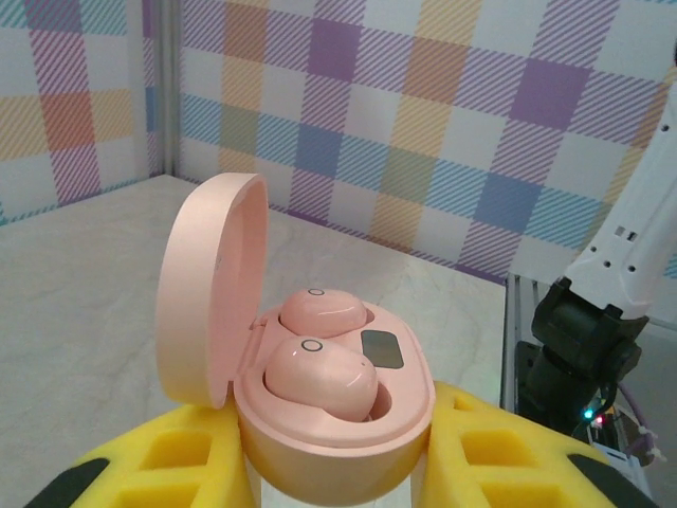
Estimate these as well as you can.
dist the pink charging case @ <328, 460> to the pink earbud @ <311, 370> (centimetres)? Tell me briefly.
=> About 1.5 centimetres apart.
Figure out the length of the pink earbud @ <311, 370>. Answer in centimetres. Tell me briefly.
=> 2.0 centimetres, roughly.
